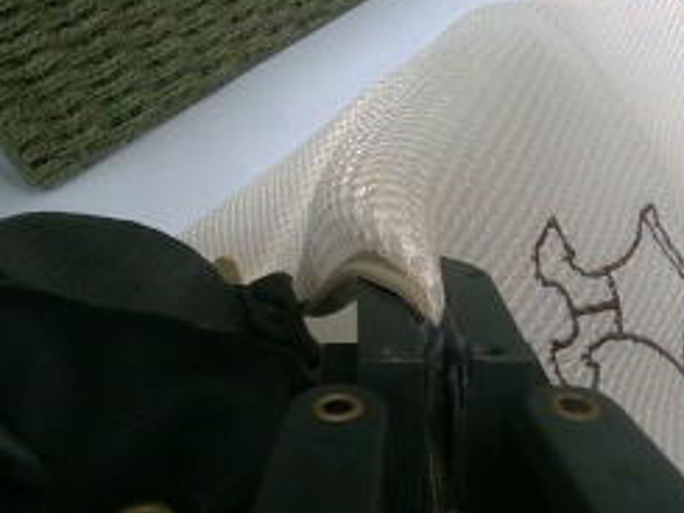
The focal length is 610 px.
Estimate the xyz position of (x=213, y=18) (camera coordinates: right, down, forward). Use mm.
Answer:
(-70, -130, 338)

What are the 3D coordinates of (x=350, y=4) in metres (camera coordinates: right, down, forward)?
(0.006, -0.161, 0.391)

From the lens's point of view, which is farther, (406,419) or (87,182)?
(87,182)

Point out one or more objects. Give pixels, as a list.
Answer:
- black garment (96, 308)
- mesh bag (682, 124)

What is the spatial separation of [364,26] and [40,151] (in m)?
0.20

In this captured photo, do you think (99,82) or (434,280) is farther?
(99,82)

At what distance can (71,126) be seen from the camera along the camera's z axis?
325 mm

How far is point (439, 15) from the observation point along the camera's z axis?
0.39 m

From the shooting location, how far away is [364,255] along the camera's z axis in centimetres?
10.3

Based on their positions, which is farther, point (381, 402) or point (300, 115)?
point (300, 115)

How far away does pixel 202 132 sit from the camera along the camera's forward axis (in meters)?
0.35

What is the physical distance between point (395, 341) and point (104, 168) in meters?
0.31

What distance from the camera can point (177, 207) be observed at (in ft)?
1.08

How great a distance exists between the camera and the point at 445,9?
392mm

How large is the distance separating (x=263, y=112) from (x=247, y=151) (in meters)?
0.03

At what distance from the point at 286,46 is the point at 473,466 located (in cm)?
34.7

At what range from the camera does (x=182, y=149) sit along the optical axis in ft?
1.15

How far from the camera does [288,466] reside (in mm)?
60
